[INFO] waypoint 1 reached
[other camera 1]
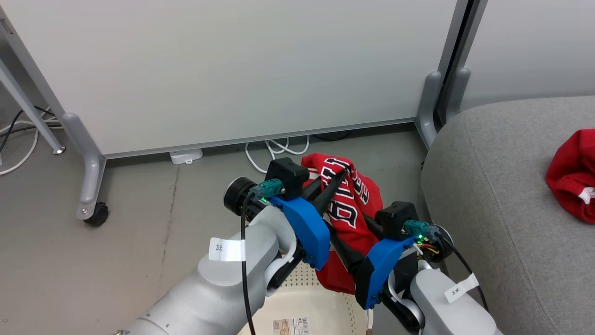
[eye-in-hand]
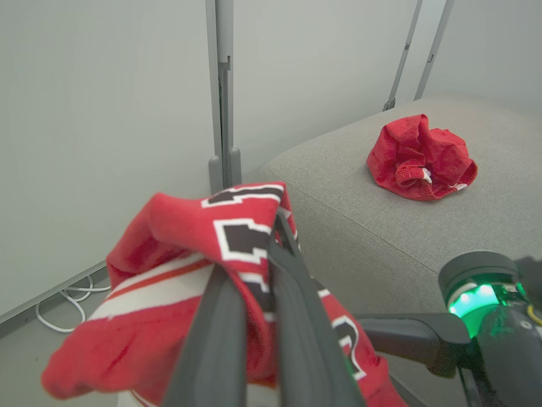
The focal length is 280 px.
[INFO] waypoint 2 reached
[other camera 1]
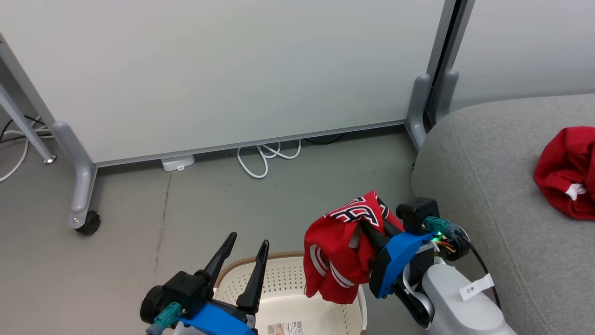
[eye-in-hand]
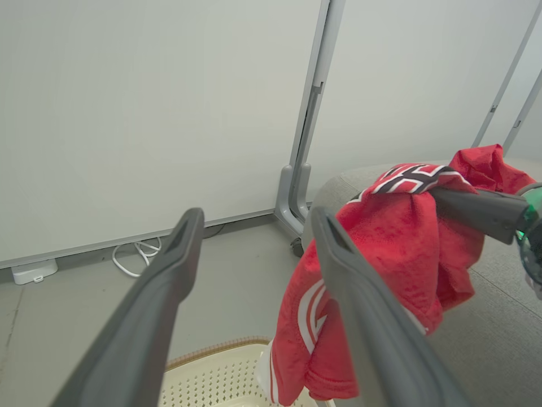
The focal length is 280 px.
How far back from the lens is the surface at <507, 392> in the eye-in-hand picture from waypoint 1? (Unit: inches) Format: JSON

{"value_in": 4}

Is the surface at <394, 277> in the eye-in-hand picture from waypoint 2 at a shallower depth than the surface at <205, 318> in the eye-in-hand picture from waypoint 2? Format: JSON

{"value": true}

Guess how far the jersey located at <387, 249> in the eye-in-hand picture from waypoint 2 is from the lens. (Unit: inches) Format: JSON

{"value_in": 7}

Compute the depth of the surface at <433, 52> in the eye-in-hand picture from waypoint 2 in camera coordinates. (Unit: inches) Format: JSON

{"value_in": 37}

